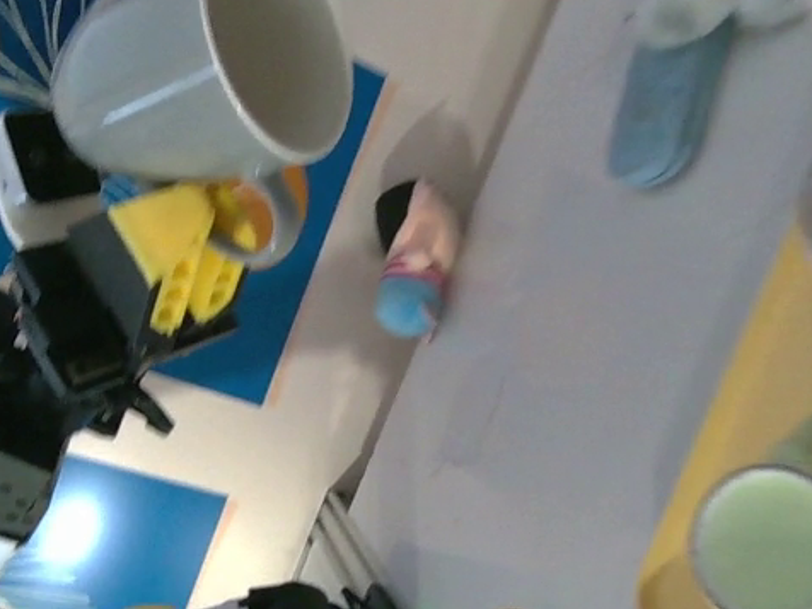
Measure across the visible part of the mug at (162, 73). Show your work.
Actual size: about 9.9 cm
Edges: (71, 34), (332, 146)
Size in pixels = sqrt((332 - 71)^2 + (146 - 34)^2) = 284 px
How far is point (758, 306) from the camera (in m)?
0.363
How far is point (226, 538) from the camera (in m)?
0.869
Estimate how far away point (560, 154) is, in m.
0.619
